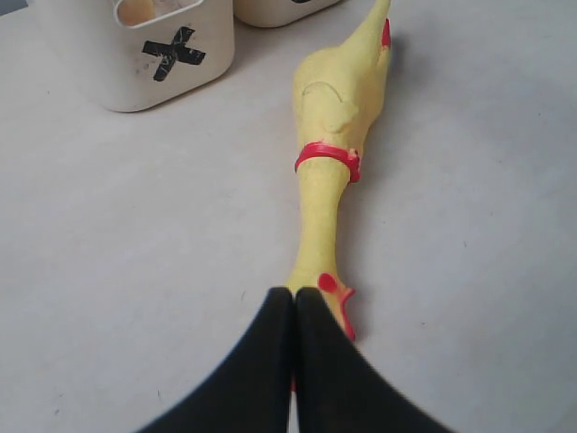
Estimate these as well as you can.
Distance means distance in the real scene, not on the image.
1. how far the point at x=471, y=231 from the point at x=342, y=72
roughly 162 mm
2. What's the difference between how far the point at x=43, y=136 is and how far the point at x=342, y=72 is from the camera?
roughly 79 mm
3. Between the point at x=146, y=6 and the point at x=249, y=46, what's closest to the camera?
the point at x=146, y=6
4. Say the depth of the point at x=534, y=201.
roughly 389 mm
5. Can you measure the point at x=535, y=156 to the point at x=43, y=136?
roughly 450 mm
